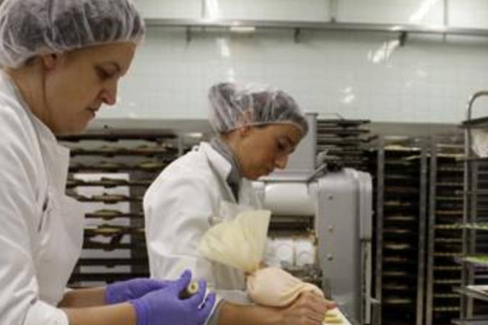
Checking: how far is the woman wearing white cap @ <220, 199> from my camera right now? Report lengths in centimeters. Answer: 230.7 cm
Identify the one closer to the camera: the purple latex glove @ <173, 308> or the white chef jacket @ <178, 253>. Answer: The purple latex glove
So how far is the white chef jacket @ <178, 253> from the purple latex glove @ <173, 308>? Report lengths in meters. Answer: 0.420 m
